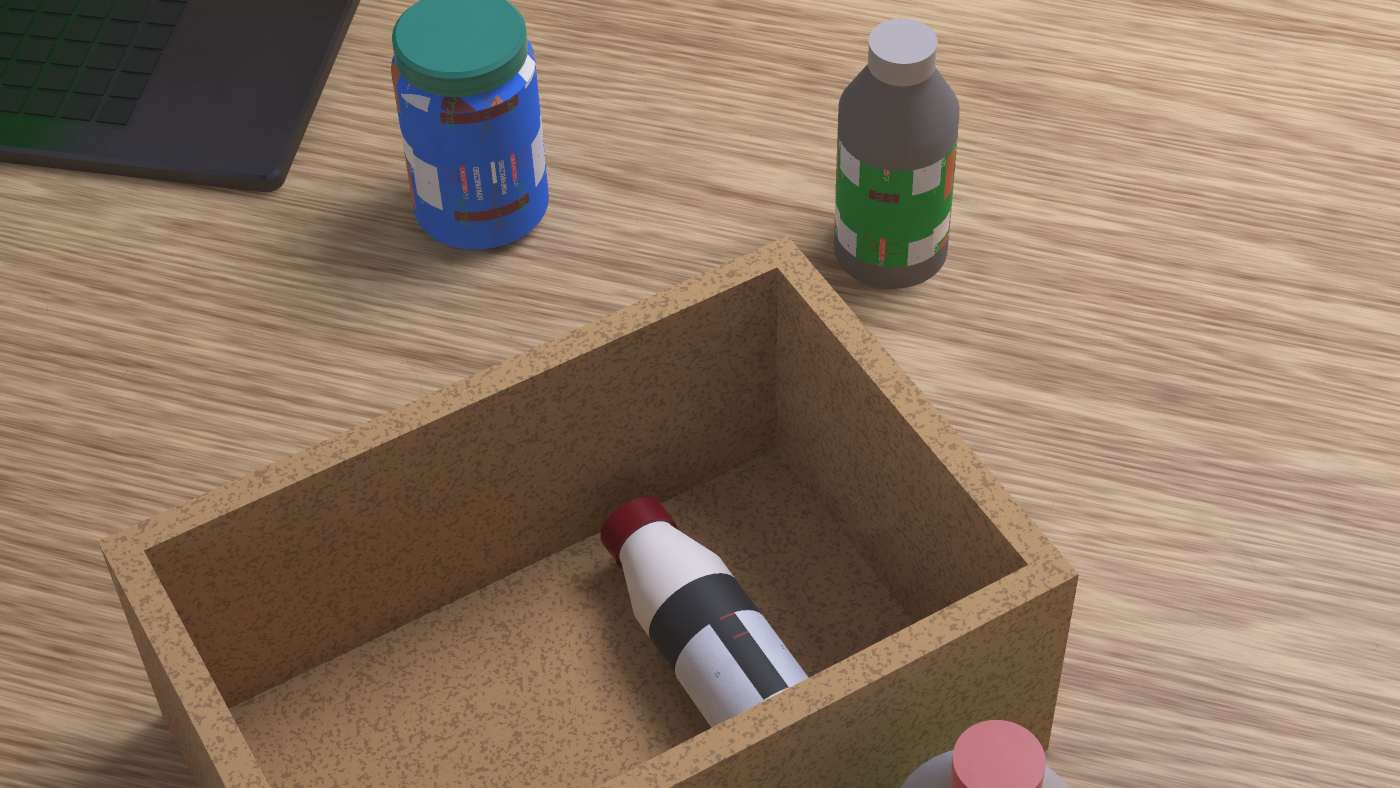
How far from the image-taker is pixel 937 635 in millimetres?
818

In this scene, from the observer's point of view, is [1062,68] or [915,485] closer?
[915,485]

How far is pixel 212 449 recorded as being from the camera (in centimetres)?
103.5

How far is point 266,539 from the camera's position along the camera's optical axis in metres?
0.883

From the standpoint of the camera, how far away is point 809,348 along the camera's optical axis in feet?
3.086

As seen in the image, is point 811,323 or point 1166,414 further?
point 1166,414

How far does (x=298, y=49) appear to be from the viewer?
1191mm

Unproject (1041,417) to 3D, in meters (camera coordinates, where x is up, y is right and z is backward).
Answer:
(-0.011, 0.154, -1.037)

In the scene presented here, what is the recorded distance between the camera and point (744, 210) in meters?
1.125

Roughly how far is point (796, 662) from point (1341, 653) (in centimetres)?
23.0

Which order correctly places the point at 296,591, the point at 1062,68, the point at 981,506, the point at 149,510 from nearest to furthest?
the point at 981,506 → the point at 296,591 → the point at 149,510 → the point at 1062,68

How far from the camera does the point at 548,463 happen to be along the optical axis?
0.944 m

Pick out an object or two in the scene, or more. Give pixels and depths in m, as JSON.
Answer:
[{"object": "bottle", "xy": [697, 614], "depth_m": 0.917}]

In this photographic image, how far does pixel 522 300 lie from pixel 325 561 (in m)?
0.220

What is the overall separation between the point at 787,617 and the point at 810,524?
1.96 inches

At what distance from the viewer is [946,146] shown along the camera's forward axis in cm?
103.2

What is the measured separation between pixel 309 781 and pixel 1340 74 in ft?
2.080

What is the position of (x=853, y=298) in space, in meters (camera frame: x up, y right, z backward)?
(0.045, 0.072, -1.086)
